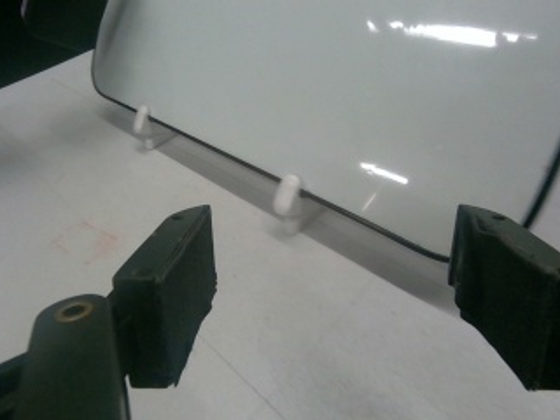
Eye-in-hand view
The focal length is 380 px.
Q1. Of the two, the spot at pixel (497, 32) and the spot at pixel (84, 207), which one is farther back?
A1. The spot at pixel (84, 207).

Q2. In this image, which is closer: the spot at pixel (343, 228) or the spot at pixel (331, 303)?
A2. The spot at pixel (331, 303).

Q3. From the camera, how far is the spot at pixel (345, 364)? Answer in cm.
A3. 16.4 centimeters.

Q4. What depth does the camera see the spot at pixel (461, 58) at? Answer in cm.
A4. 15.3 centimeters.

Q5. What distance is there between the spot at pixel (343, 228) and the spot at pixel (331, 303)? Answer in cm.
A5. 5.0 centimeters.

